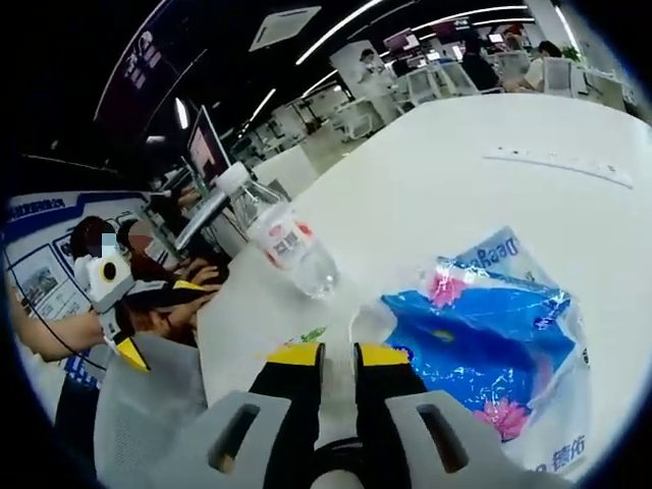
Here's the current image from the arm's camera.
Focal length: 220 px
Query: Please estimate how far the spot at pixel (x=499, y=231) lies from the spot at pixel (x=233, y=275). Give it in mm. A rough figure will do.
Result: 498
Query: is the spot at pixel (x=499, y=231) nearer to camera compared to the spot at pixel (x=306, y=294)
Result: Yes
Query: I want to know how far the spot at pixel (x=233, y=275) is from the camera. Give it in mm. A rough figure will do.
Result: 459
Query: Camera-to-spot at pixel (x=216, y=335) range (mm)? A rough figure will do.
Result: 320
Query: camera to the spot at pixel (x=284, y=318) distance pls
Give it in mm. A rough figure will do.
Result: 266
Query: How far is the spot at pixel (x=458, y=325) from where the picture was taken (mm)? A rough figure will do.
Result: 107
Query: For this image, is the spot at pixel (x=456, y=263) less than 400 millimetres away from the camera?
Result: Yes
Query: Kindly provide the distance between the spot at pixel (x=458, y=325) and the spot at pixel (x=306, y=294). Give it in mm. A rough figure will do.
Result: 206
